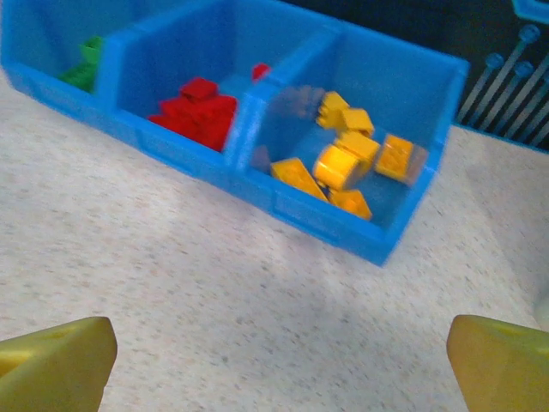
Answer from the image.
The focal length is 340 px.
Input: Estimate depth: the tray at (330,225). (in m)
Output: 0.29 m
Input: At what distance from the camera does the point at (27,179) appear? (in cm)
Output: 34 cm
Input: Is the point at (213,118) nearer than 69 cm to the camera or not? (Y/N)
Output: Y
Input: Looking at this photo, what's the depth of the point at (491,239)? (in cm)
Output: 35 cm
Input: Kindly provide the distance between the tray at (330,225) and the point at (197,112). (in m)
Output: 0.21 m
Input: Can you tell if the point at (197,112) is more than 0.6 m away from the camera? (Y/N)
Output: N
